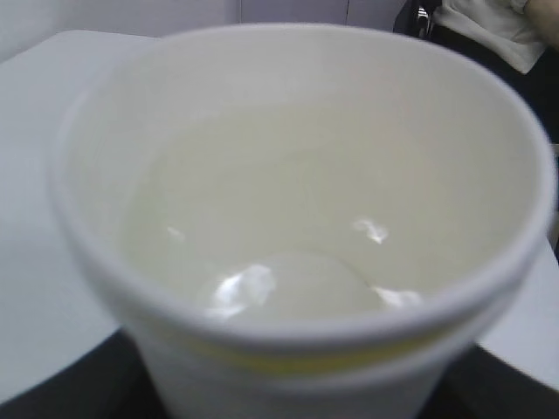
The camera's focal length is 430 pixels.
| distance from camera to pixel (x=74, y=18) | 679 mm |
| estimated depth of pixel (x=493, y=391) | 67 mm |
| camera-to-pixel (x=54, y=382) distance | 71 mm |
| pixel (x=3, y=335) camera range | 241 mm |
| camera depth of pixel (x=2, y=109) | 451 mm |
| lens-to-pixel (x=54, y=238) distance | 302 mm |
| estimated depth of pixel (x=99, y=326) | 248 mm |
